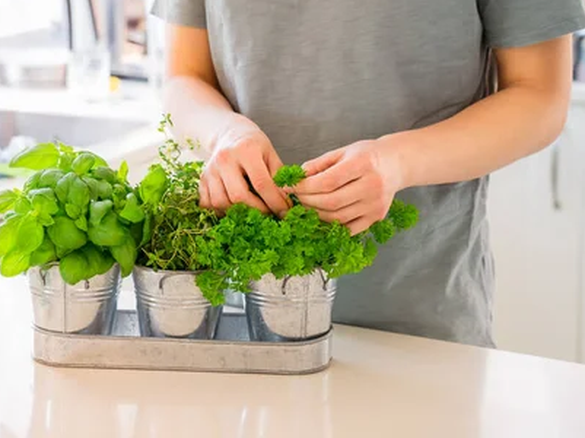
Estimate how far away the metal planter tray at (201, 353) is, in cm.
120.3
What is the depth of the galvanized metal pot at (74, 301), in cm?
120.2
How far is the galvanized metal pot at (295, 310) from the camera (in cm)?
118.9
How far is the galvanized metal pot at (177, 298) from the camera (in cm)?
119.3
